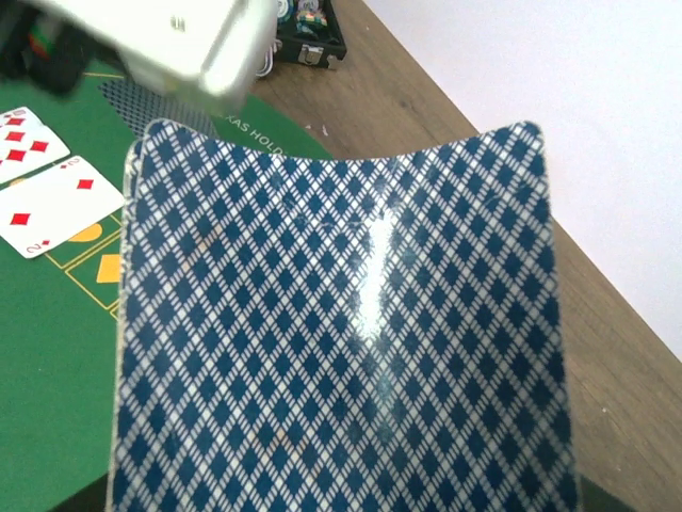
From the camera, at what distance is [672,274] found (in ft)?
1.59

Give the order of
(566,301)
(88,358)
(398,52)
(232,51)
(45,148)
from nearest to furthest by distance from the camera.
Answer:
(232,51)
(88,358)
(45,148)
(566,301)
(398,52)

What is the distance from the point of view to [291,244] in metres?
0.06

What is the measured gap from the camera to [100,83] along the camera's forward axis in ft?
1.26

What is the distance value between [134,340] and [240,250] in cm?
1.8

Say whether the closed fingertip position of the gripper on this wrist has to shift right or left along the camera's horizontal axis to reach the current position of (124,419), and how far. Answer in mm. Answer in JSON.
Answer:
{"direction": "left", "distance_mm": 27}

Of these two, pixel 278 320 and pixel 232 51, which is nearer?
pixel 278 320

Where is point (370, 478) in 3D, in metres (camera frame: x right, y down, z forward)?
(0.004, 0.030, 0.055)

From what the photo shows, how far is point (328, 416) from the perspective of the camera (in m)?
0.06

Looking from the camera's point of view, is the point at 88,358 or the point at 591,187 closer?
the point at 88,358

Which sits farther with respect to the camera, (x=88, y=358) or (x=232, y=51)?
(x=88, y=358)

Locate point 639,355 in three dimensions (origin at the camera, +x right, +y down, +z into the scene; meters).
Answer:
(0.361, 0.120, 0.493)

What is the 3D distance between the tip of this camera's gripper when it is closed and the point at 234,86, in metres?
0.10

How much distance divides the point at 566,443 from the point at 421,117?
1.818ft

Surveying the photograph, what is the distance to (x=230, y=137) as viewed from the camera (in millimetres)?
419

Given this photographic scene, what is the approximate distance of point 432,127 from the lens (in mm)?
559

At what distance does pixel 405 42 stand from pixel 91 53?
579 mm

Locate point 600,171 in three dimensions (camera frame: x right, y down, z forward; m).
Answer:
(0.317, -0.103, 0.499)

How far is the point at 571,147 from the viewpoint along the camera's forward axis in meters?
0.51

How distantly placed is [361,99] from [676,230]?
39.8 cm

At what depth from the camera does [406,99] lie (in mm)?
567

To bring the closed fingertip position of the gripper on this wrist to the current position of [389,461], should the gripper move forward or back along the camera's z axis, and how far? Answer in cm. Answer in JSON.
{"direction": "back", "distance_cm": 4.0}

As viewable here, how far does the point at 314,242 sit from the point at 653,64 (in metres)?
0.52

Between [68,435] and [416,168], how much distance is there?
0.968 ft

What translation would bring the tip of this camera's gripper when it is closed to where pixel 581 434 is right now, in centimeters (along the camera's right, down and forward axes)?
(23.8, 14.2, 31.1)

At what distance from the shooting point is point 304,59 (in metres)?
0.51

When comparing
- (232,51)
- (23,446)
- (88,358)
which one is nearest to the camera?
(232,51)
